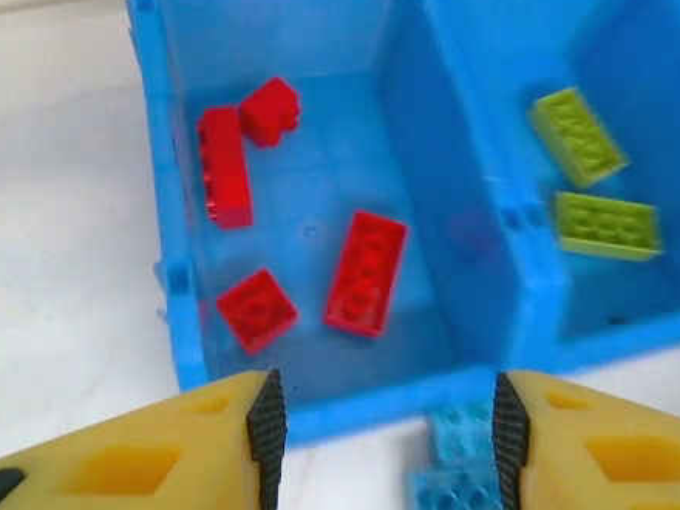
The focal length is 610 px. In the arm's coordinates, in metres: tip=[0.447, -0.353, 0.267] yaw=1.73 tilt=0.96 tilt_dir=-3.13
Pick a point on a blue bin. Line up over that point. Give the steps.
Blue bin: at (416, 44)
Spot straight below the gripper: (290, 473)
Error right in the image ~ 0.048 m
Error up in the image ~ 0.206 m
Image right, in the arm's axes = (cos(yaw), sin(yaw)) = (cos(1.73), sin(1.73)) = (-0.159, 0.987)
Image up, in the arm's axes = (-sin(yaw), cos(yaw)) = (-0.987, -0.159)
Move = error right * image right + error up * image up = 0.048 * (-0.159, 0.987) + 0.206 * (-0.987, -0.159) = (-0.211, 0.015) m
New position = tip + move = (0.447, -0.353) + (-0.211, 0.015) = (0.236, -0.338) m
Length of the move = sqrt((-0.211)**2 + 0.015**2) = 0.212 m
Lined up before the move (within 0.02 m)? 0.212 >= 0.02, so no
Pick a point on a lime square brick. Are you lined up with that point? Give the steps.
Lime square brick: at (581, 146)
Spot straight below the gripper: (290, 473)
Error right in the image ~ 0.176 m
Error up in the image ~ 0.193 m
Image right, in the arm's axes = (cos(yaw), sin(yaw)) = (cos(1.73), sin(1.73)) = (-0.159, 0.987)
Image up, in the arm's axes = (-sin(yaw), cos(yaw)) = (-0.987, -0.159)
Move = error right * image right + error up * image up = 0.176 * (-0.159, 0.987) + 0.193 * (-0.987, -0.159) = (-0.218, 0.143) m
New position = tip + move = (0.447, -0.353) + (-0.218, 0.143) = (0.229, -0.210) m
Length of the move = sqrt((-0.218)**2 + 0.143**2) = 0.261 m
Lined up (within 0.02 m)? 0.261 >= 0.02, so no
